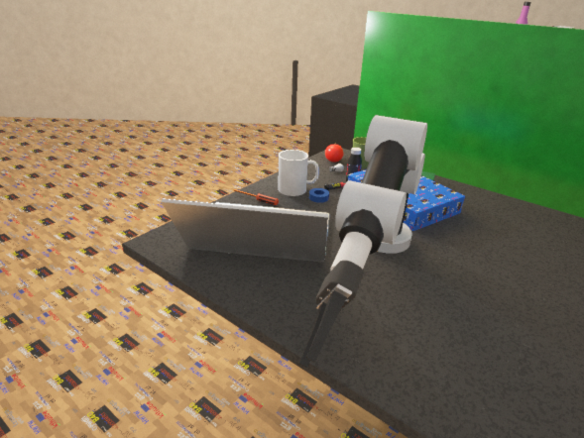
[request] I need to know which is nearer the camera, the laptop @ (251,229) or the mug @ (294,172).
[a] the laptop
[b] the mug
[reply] a
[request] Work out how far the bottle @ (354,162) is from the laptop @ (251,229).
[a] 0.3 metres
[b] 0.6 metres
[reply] b
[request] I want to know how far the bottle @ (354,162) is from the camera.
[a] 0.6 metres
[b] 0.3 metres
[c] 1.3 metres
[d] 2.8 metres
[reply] c
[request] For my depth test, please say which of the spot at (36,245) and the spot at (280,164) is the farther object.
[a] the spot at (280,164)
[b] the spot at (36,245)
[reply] b
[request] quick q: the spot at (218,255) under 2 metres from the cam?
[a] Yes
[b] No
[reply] a
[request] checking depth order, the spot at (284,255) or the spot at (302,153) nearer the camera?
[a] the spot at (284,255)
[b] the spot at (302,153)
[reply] a
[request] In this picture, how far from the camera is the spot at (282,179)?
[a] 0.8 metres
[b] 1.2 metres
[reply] b
